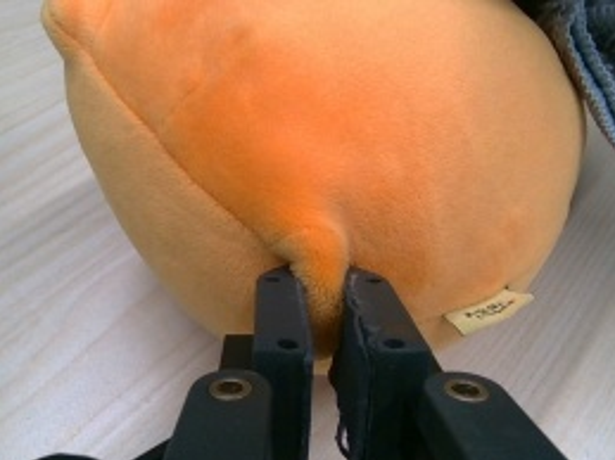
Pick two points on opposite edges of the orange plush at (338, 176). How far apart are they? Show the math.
Actual span ~ 10.4 cm
Edges: (98, 176), (575, 176)
Span in the image = 575 - 98 = 477 px
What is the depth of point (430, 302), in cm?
10.0
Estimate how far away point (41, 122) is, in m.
0.230
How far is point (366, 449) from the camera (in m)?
0.075
